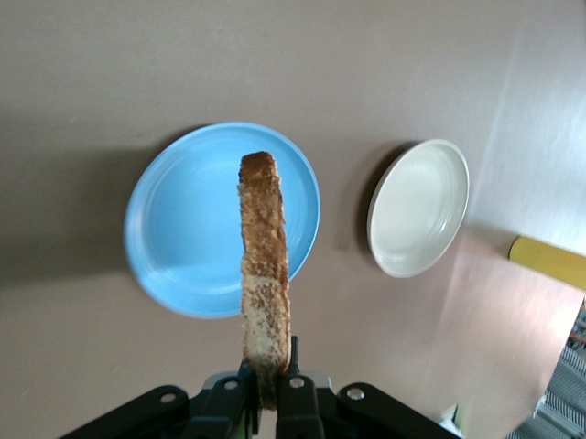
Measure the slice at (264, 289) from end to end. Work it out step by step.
Real size: about 9.7 cm
Endpoints: (259, 152), (270, 409)
Size in pixels = sqrt((270 - 259)^2 + (409 - 152)^2) = 257 px
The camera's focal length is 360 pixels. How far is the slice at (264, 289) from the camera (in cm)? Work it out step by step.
Distance from the camera = focal length * real size / size in pixels = 360 * 9.7 / 257 = 13.6 cm
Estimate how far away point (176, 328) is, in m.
0.380
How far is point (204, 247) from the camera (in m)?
0.362
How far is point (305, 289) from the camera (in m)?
0.461
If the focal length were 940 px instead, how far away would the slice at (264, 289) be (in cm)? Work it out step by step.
Distance from the camera = focal length * real size / size in pixels = 940 * 9.7 / 257 = 35.5 cm
